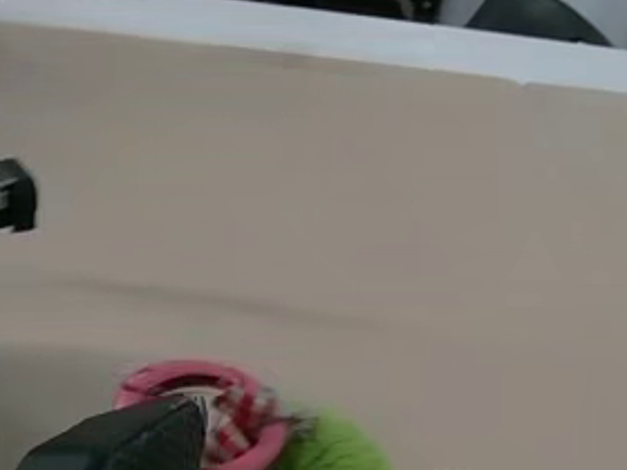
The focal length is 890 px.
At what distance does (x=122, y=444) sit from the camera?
81mm

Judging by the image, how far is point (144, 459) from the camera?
0.084 metres

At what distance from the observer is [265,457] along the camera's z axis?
0.374ft

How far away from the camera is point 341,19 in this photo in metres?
0.783

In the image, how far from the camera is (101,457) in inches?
3.06

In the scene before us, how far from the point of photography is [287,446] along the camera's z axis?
0.119 metres
